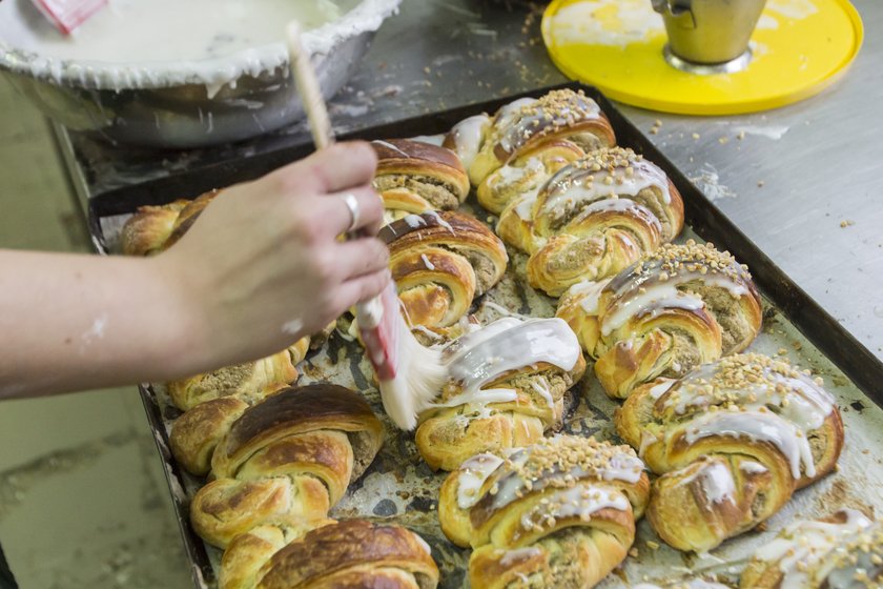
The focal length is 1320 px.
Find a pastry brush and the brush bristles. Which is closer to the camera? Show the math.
Pastry brush: at (378, 312), depth ≈ 65.6 cm
Brush bristles: at (412, 379), depth ≈ 72.4 cm
Comparison: 65.6 < 72.4
Closer: pastry brush
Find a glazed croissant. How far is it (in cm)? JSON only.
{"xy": [730, 446], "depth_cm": 68.9}
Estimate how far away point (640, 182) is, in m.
0.84
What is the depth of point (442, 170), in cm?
88.0
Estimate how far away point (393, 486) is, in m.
0.74
